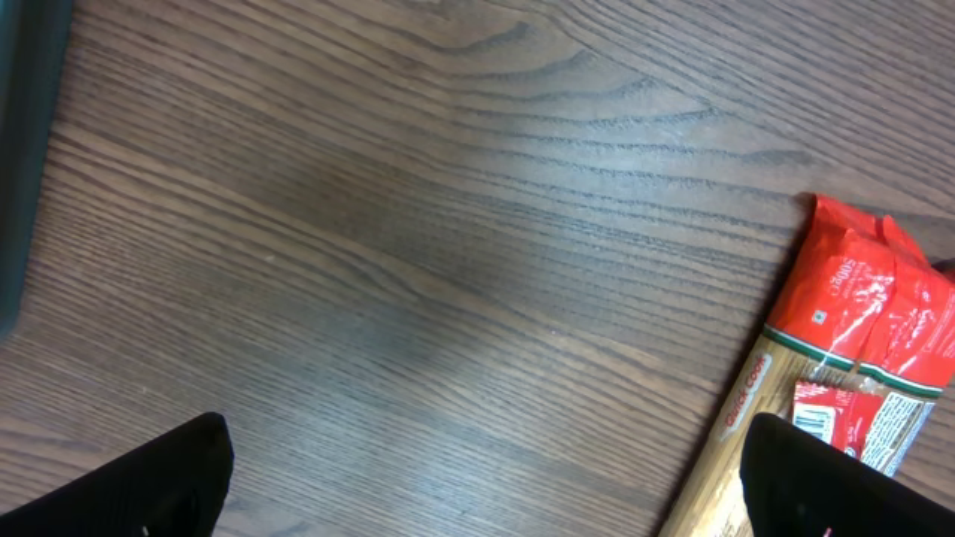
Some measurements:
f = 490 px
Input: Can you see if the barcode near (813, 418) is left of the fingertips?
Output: No.
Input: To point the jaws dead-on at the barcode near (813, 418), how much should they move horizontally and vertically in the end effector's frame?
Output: Right 149 mm, down 81 mm.
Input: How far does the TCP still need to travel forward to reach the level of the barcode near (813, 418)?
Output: About 92 mm.
